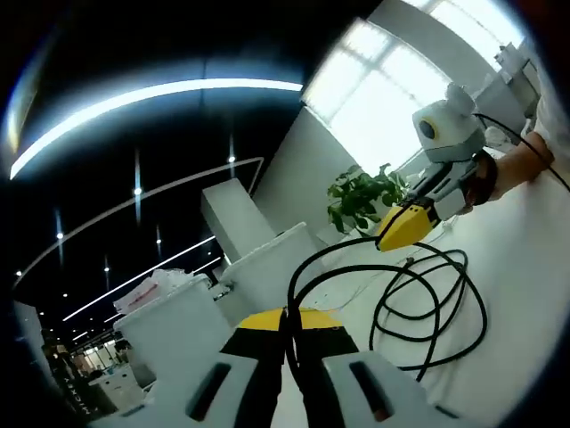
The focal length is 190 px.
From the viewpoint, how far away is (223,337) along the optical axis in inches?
20.78

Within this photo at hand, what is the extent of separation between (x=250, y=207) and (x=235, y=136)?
1.243 m

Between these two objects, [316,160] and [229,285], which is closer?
[229,285]

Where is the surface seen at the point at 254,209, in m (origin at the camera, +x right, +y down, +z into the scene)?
(-0.653, -0.129, 3.255)

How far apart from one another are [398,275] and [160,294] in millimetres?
696

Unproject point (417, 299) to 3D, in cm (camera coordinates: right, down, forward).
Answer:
(17.7, 11.5, 20.2)

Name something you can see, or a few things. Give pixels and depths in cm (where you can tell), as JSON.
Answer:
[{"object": "white table", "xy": [525, 294]}, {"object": "bright window", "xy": [392, 89]}, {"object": "black data cable", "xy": [330, 248]}, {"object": "potted plant", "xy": [361, 198], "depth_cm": 79.7}]

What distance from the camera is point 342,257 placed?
2.767ft

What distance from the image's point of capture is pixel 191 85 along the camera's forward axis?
48.05 inches

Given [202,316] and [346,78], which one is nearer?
[202,316]

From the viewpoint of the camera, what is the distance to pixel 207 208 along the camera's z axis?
3.119 meters

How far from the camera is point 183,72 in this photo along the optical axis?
1315 mm

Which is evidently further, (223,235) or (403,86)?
(223,235)

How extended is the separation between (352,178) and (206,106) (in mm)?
2108

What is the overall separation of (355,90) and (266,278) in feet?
8.449

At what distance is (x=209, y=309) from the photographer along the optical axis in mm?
548

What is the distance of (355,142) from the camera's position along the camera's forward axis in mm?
2395

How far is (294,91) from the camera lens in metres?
2.473
